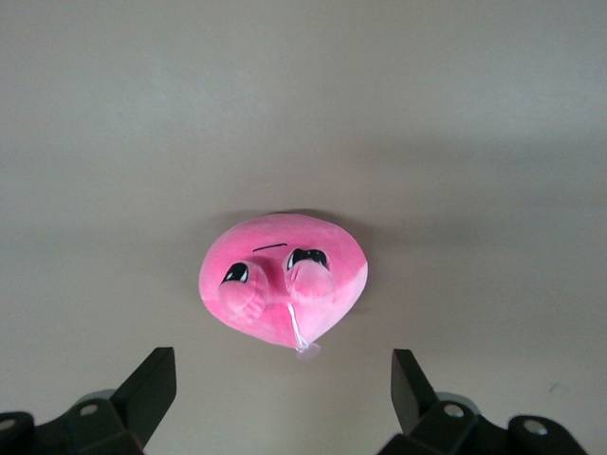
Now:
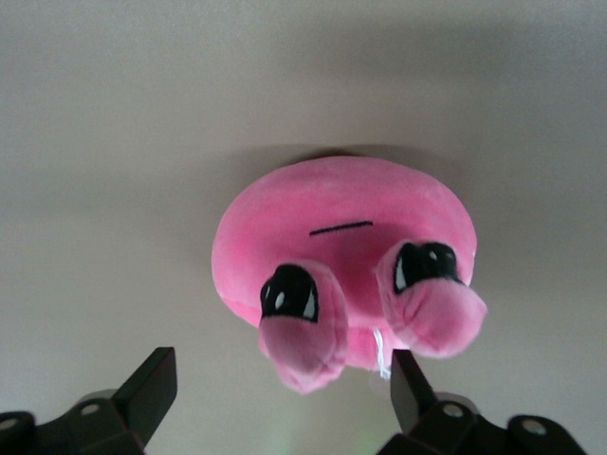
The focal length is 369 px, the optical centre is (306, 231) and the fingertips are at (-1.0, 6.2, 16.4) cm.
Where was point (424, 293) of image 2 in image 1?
[298, 266]
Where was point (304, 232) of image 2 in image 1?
[250, 250]
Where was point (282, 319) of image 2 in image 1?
[228, 282]
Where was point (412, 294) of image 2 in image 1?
[293, 268]
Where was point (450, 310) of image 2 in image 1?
[310, 274]
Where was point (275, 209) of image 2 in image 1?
[235, 240]
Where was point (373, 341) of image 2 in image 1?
[289, 313]
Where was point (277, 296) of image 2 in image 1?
[228, 275]
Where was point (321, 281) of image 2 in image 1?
[252, 267]
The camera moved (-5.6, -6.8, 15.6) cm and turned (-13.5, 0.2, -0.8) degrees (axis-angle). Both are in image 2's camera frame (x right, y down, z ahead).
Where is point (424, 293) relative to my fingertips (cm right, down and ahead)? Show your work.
Match in image 1: (298, 266)
Lens distortion: small
With the camera's turn undone = (298, 266) rotated by (13.5, -0.2, 0.8) degrees = (297, 178)
Parallax in x = 297 - 424 = -127 px
Pixels from centre = 297 - 306 = -9 px
Depth = (focal length * move right - pixels from centre * move ahead) / parallax = (369 * (-5.6) - (-9) * 15.6) / (-127) = (-2066.4 - (-140.4)) / (-127) = -1926 / (-127) = 15.2 cm
Right of the camera = (x - centre x) * depth / focal length = (424 - 306) * 15.2 / 369 = 4.9 cm
Down from the camera = (y - centre y) * depth / focal length = (293 - 231) * 15.2 / 369 = 2.6 cm
From the fingertips = (right, down, depth) - fingertips = (4.9, 2.6, 15.2) - (-1.0, 6.2, 16.4) = (5.9, -3.6, -1.2) cm
Between the fingers? no
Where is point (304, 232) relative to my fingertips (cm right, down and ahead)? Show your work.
Match in image 1: (250, 250)
Lens distortion: small
With the camera's turn undone = (250, 250) rotated by (13.5, -0.2, 0.8) degrees = (248, 161)
Parallax in y = 161 - 232 = -71 px
Pixels from centre = 161 - 231 = -70 px
Depth = (focal length * move down - pixels from centre * move ahead) / parallax = (369 * (-6.8) - (-70) * 15.6) / (-71) = (-2509.2 - (-1092)) / (-71) = -1417.2 / (-71) = 20.0 cm
Right of the camera = (x - centre x) * depth / focal length = (304 - 306) * 20.0 / 369 = -0.1 cm
Down from the camera = (y - centre y) * depth / focal length = (232 - 231) * 20.0 / 369 = 0.1 cm
From the fingertips = (right, down, depth) - fingertips = (-0.1, 0.1, 20.0) - (-1.0, 6.2, 16.4) = (0.9, -6.1, 3.6) cm
Between the fingers? no
